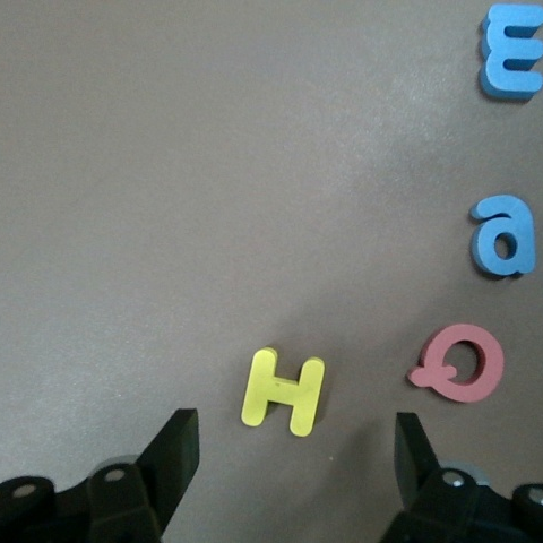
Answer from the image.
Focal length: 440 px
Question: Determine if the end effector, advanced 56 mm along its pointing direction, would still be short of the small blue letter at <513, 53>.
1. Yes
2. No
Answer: 2.

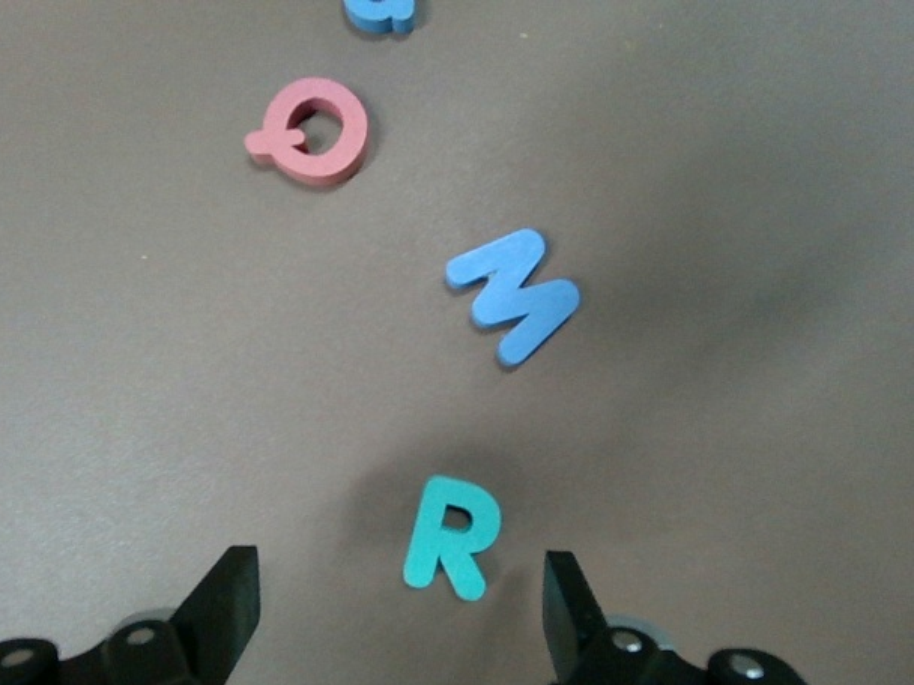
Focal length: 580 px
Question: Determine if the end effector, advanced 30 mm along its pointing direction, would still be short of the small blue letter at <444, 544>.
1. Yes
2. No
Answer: 2.

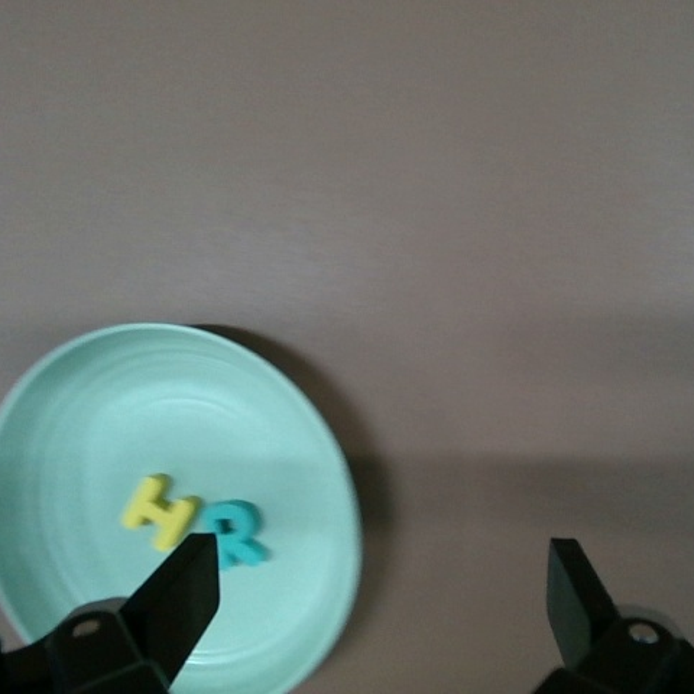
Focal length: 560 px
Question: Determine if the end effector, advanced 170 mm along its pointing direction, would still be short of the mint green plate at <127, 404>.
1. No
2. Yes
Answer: 1.

